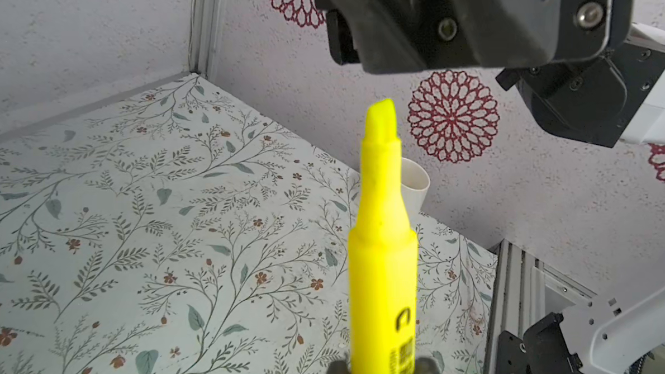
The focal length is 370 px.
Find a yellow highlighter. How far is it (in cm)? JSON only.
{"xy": [381, 235], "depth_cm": 7.4}
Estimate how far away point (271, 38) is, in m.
0.760
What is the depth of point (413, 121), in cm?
72.9
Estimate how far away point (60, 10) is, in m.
0.537
